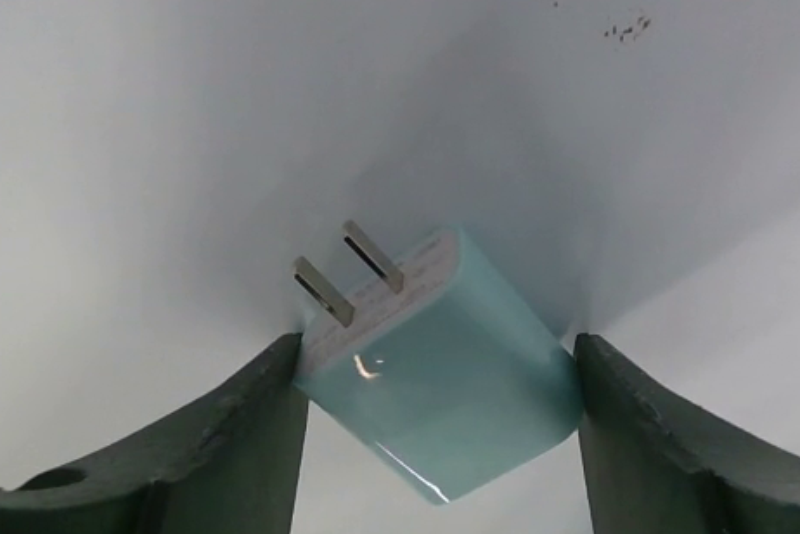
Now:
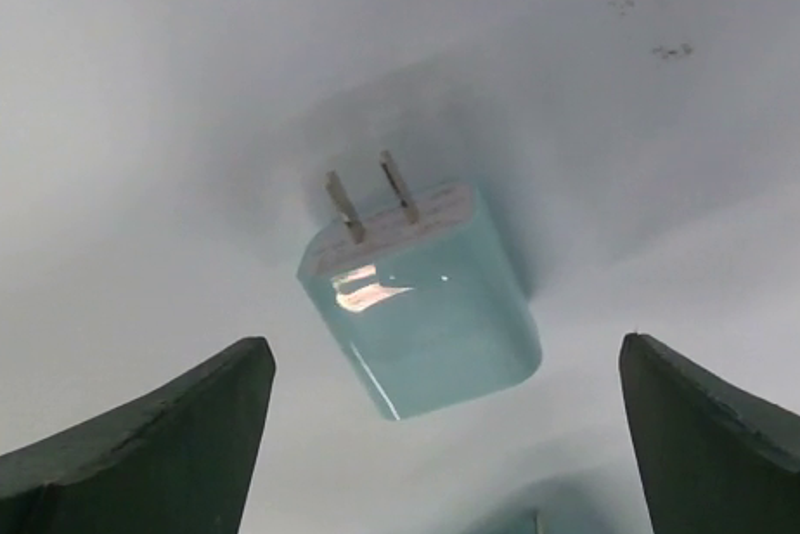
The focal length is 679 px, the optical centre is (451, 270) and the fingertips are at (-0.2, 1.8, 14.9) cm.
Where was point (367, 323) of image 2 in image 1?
[377, 410]
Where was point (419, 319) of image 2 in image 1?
[431, 395]
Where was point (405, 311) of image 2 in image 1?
[413, 389]
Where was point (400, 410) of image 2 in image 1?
[446, 491]
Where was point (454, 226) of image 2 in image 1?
[440, 286]
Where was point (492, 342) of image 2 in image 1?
[518, 402]
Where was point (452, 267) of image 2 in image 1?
[449, 331]
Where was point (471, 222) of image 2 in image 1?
[456, 279]
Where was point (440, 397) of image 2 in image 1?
[482, 471]
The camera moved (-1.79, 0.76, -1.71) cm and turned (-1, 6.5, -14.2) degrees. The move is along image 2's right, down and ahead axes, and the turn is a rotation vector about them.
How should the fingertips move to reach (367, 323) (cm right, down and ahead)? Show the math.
Same point in image 1: (377, 410)
Lens distortion: small
Corrected for the turn = (377, 410) rotated by (1, -6.5, 14.2) degrees = (267, 368)
Shift in x = 267 − 367 = -100 px
Pixels from centre = 267 − 451 = -184 px
Depth = (focal length × move right − pixels from centre × move ahead) / shift = (679 × (-1.79) − (-184) × (-1.71)) / (-100) = (-1215.41 − 314.64) / (-100) = -1530.05 / (-100) = 15.3 cm
Right of the camera = (x − centre x) × depth / focal length = (367 − 451) × 15.3 / 679 = -1.9 cm
Down from the camera = (y − centre y) × depth / focal length = (323 − 270) × 15.3 / 679 = 1.2 cm
Offset = (right, down, depth) − fingertips = (-1.9, 1.2, 15.3) − (-0.2, 1.8, 14.9) = (-1.7, -0.6, 0.4) cm
Is that point where the fingertips would close? maybe
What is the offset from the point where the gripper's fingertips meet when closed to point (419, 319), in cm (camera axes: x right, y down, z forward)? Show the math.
Same point in image 1: (431, 395)
Lens distortion: small
Corrected for the turn = (431, 395) rotated by (1, -6.5, 14.2) degrees = (325, 366)
Shift in x = 325 − 419 = -94 px
Pixels from centre = 325 − 451 = -126 px
Depth = (focal length × move right − pixels from centre × move ahead) / shift = (679 × (-1.79) − (-126) × (-1.71)) / (-94) = (-1215.41 − 215.46) / (-94) = -1430.87 / (-94) = 15.2 cm
Right of the camera = (x − centre x) × depth / focal length = (419 − 451) × 15.2 / 679 = -0.7 cm
Down from the camera = (y − centre y) × depth / focal length = (319 − 270) × 15.2 / 679 = 1.1 cm
Offset = (right, down, depth) − fingertips = (-0.7, 1.1, 15.2) − (-0.2, 1.8, 14.9) = (-0.5, -0.7, 0.3) cm
Is that point where the fingertips would close? maybe
